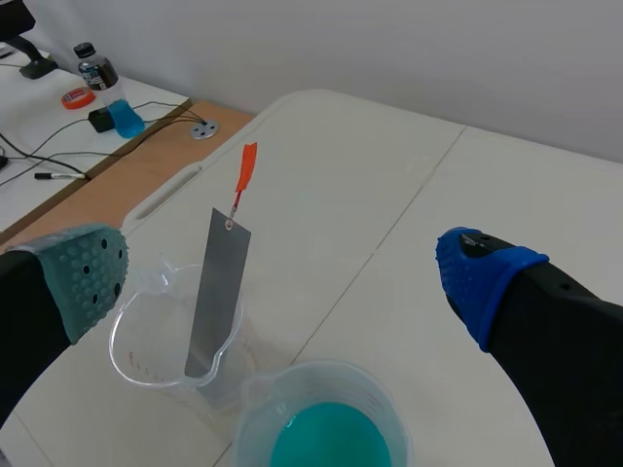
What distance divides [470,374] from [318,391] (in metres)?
0.126

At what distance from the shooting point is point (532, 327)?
8.0 cm

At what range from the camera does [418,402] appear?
11.24 inches

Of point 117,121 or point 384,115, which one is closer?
point 384,115

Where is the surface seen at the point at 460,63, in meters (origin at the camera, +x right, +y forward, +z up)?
(0.218, 0.572, 0.254)

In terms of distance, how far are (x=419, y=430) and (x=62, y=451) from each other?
0.277 metres

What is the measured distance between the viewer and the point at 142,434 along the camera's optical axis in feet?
0.974

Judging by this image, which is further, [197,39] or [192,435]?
[197,39]

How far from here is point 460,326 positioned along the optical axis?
1.042ft

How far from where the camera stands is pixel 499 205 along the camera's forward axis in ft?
1.287

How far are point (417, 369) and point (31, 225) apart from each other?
880 mm

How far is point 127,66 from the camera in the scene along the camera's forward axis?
3.862 ft

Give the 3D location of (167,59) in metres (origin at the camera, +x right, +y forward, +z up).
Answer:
(-0.402, 1.020, 0.463)

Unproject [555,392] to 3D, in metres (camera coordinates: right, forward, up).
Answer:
(0.047, 0.073, -0.032)

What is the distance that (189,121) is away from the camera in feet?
3.256

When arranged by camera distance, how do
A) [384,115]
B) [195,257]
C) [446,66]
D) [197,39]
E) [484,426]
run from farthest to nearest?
[197,39] > [446,66] > [384,115] > [195,257] > [484,426]

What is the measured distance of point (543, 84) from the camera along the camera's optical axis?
1.721 ft

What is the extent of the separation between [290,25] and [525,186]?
52.9cm

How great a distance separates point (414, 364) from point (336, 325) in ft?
0.238

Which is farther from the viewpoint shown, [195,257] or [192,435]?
[195,257]

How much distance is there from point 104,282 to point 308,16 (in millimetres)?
696

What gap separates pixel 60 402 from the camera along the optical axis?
323mm

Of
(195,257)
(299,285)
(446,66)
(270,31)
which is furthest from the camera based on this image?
(270,31)
